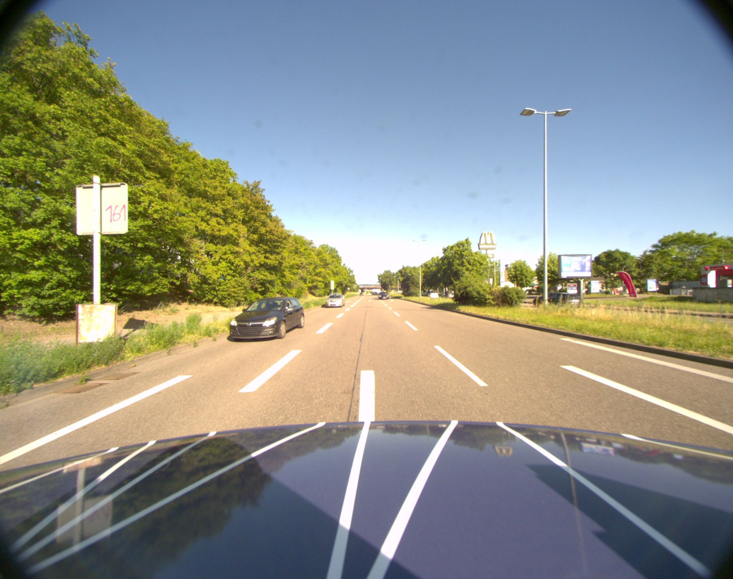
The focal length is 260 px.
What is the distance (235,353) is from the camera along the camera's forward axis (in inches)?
296

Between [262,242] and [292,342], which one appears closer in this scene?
[292,342]

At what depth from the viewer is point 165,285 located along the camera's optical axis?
42.4ft

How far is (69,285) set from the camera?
882 cm

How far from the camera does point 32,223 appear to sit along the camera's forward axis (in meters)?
7.65

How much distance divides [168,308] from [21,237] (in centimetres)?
701

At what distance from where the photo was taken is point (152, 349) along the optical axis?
6751 millimetres

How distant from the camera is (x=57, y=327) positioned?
29.0 ft

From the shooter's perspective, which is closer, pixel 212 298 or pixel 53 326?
pixel 53 326

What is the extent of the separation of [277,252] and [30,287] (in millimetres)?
17144

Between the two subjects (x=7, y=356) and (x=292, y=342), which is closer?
(x=7, y=356)

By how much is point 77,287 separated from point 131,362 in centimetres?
587

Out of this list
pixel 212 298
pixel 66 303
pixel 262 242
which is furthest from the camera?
pixel 262 242

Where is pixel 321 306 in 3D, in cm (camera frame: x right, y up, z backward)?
(-508, -155, -2816)

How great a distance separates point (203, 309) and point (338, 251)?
55.7 m

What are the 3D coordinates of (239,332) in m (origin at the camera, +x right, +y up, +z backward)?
(-4.14, -1.28, -8.29)

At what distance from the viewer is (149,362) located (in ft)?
20.5

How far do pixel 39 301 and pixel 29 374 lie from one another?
6.54 meters

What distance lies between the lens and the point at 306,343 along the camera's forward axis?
339 inches

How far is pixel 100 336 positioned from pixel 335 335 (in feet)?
21.3

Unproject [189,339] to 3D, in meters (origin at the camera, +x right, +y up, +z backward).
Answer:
(-5.65, -1.51, -8.16)

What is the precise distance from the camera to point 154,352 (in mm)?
6706

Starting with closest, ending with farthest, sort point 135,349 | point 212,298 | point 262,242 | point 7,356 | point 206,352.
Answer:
1. point 7,356
2. point 135,349
3. point 206,352
4. point 212,298
5. point 262,242
